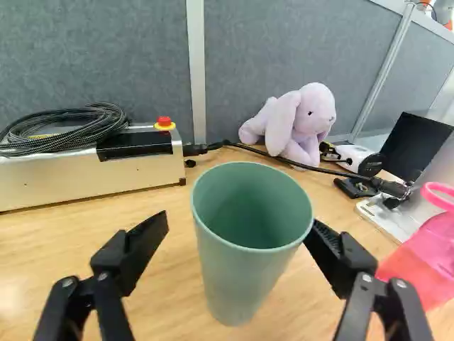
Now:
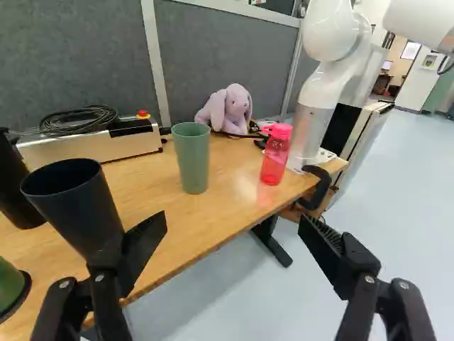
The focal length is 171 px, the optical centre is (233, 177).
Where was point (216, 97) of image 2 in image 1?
[281, 103]
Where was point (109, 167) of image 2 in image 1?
[95, 207]
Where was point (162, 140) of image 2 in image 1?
[188, 162]
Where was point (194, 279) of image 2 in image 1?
out of view
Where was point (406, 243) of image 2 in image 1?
out of view
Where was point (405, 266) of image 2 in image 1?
out of view
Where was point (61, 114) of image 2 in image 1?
[50, 113]
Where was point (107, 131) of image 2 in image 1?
[94, 151]
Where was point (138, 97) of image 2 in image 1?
[166, 97]
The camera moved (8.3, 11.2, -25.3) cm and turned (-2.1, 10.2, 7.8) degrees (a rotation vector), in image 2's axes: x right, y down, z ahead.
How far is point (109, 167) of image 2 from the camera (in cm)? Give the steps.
In image 1: (95, 207)
Lens distortion: small
With the camera's turn undone = (95, 207) rotated by (2.1, -10.2, -7.8) degrees = (44, 229)
Disparity in x = 44 - 109 = -65 px
Pixels from centre = 44 - 233 = -189 px
Depth = (focal length · move right - pixels from centre · move ahead) / disparity = (171 · 8.3 - (-189) · (-25.3)) / (-65) = (1419.3 - 4781.7) / (-65) = -3362.4 / (-65) = 51.7 cm
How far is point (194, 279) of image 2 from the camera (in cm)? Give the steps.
In image 1: out of view, so can't triangulate
Depth by eye ≈ 85.7 cm
